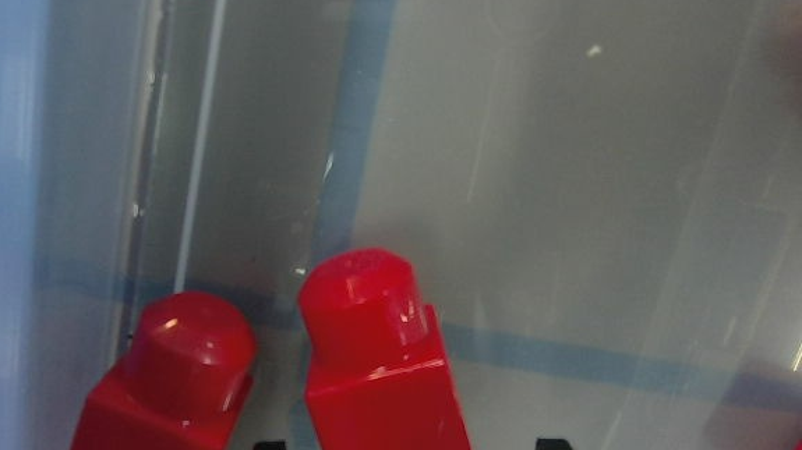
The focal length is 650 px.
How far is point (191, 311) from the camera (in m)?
0.146
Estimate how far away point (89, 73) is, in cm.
15.2
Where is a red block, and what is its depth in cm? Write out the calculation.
Pixel: (389, 425)
Endpoints: (307, 408), (451, 370)
Size in the image = √((451 − 307)² + (408 − 370)²) = 149 px
Actual size ≈ 3.2 cm
Depth = focal length × actual size / size in the image = 650 × 3.2 / 149 = 14.0 cm
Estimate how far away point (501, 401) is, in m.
0.186
